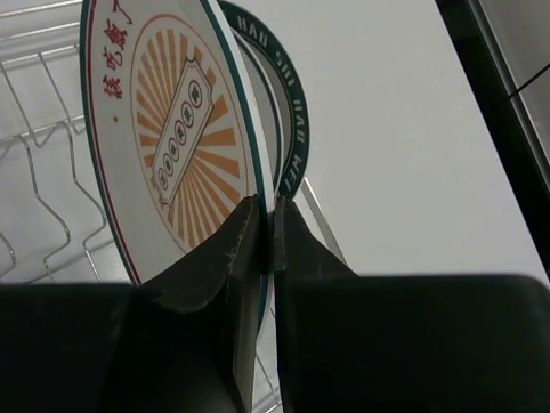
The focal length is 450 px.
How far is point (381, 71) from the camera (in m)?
0.583
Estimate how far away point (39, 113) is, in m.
0.382
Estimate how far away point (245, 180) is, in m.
0.166
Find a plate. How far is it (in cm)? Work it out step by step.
Location: (277, 65)
Edge pixels: (250, 13), (302, 178)
Size in pixels = √((302 − 250)² + (178 − 13)²) = 173 px
Actual size ≈ 11.8 cm
Depth = focal length × actual size ÷ size in pixels = 450 × 11.8 ÷ 173 = 30.7 cm
